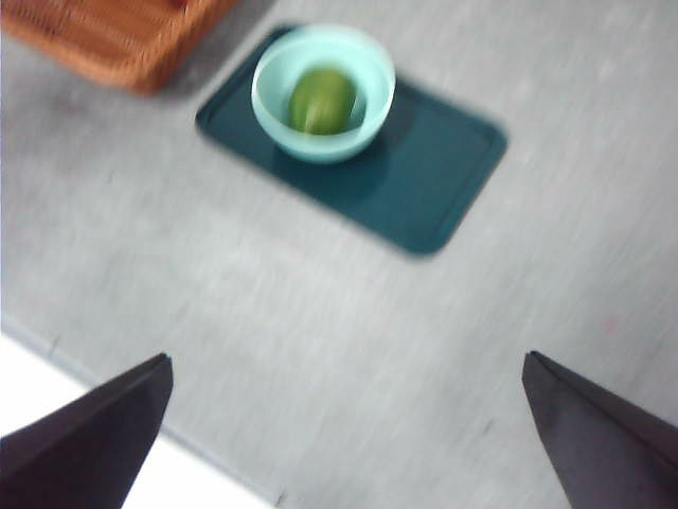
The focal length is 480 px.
How far is it from the fingertips to the teal bowl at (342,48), in centimeters? Don't use digits. Thirty-seven centimetres
